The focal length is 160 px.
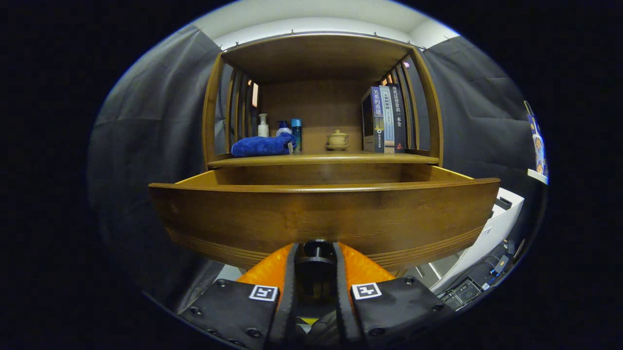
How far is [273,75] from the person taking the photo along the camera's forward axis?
496 millimetres

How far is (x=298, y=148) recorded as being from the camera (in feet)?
1.991

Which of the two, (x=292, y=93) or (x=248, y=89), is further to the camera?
(x=292, y=93)

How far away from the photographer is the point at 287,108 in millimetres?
620

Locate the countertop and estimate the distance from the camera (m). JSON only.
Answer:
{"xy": [323, 158], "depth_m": 0.313}

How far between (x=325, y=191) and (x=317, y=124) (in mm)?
570

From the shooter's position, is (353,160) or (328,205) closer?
(328,205)

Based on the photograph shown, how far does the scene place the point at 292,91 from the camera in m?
0.597

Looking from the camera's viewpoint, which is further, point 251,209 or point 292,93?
point 292,93

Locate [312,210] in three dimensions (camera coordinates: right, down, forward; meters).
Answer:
(-0.003, 0.030, 0.141)

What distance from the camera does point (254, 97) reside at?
542 millimetres

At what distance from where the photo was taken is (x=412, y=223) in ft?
0.461

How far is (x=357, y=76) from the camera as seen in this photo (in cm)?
51.4

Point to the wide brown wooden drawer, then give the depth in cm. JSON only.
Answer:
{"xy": [321, 214], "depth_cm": 14.1}

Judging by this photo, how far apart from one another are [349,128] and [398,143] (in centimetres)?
25.4

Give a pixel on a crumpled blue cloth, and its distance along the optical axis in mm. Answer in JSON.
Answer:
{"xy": [263, 145], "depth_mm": 412}

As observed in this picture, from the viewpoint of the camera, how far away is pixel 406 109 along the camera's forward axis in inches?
15.27

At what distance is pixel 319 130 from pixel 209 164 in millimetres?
460

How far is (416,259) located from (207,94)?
574mm

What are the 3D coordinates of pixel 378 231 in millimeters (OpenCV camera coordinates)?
(64, 57, 144)
